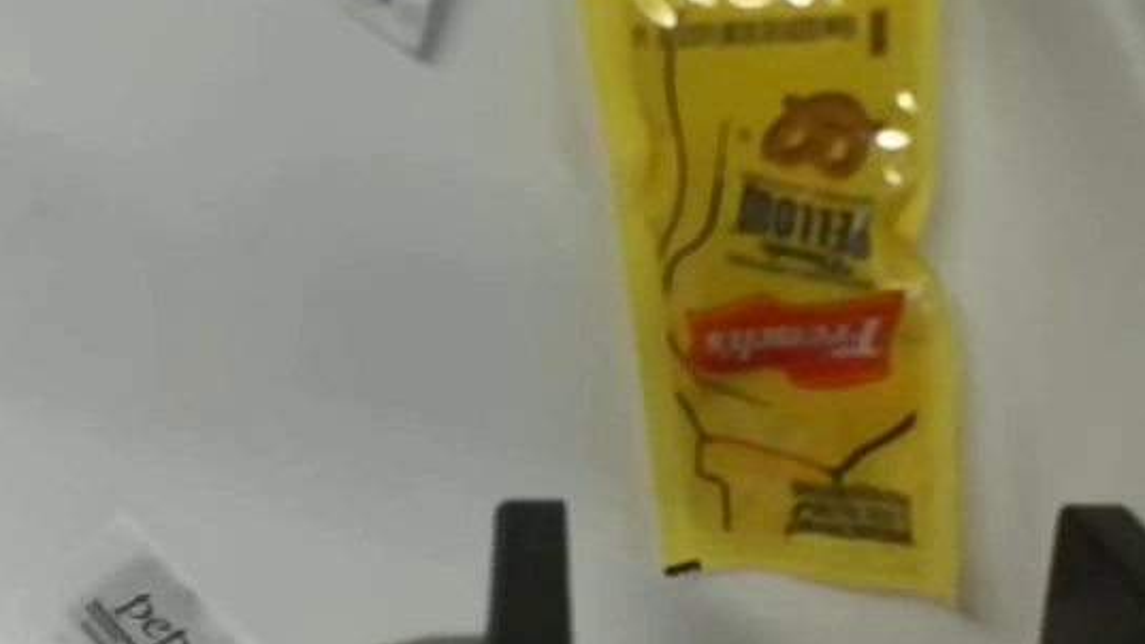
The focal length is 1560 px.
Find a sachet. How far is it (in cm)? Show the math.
Position in the image: (785, 259)
Edge pixels: (625, 285), (929, 265)
Apparent size = √((929 − 625)² + (285 − 265)²) = 305 px
True size ≈ 3.4 cm
Depth = focal length × true size / apparent size = 1560 × 3.4 / 305 = 17.4 cm
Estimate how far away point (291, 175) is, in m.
0.189
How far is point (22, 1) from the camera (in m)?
0.186
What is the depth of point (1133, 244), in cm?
16.1
